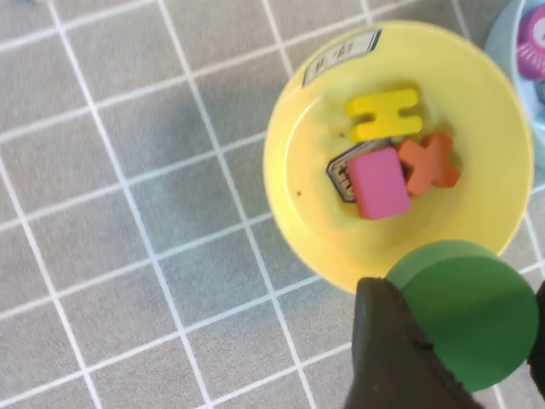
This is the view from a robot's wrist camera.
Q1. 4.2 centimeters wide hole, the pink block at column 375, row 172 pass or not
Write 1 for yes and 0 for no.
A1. 1

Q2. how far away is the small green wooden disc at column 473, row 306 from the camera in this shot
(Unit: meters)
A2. Its depth is about 0.110 meters.

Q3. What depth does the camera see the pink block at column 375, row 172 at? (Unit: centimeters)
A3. 25.2 centimeters from the camera.

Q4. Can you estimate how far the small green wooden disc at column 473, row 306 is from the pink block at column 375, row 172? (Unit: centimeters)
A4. Around 14.8 centimeters.

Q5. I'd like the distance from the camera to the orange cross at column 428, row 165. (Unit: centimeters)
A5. Estimated at 25.6 centimeters.

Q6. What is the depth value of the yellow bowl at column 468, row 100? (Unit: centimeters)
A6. Around 24.3 centimeters.

